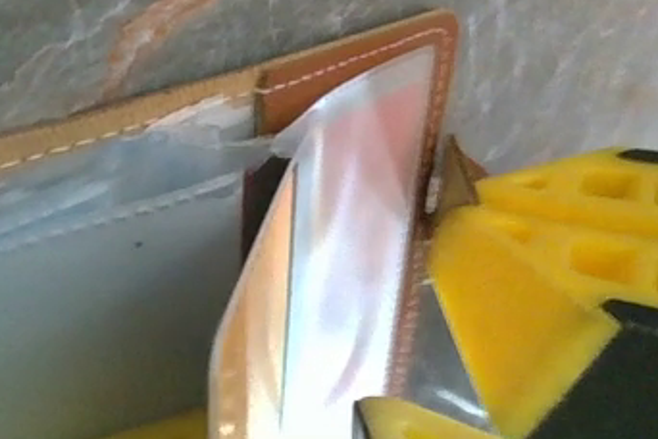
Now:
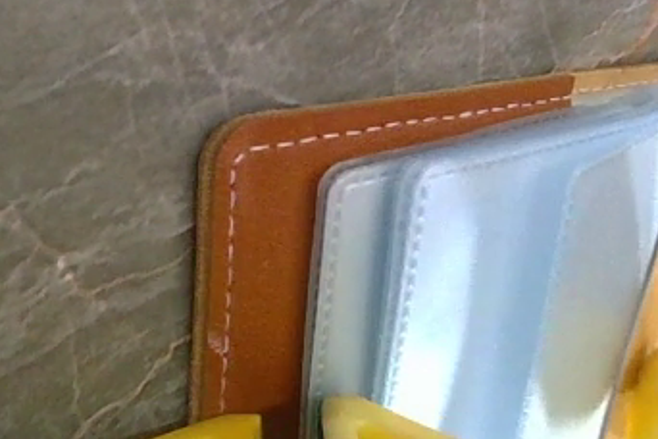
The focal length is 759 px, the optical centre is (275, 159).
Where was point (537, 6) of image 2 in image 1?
out of view
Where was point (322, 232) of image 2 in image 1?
out of view
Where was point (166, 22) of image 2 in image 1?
out of view
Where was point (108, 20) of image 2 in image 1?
out of view
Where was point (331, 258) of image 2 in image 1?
out of view
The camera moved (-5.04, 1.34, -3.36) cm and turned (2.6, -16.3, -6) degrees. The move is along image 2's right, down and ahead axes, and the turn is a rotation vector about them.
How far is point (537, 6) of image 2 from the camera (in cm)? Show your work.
Match in image 1: out of view, so can't triangulate
Depth by eye ≈ 10.0 cm
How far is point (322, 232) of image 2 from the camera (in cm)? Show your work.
Match in image 1: out of view, so can't triangulate
Depth by eye ≈ 8.3 cm
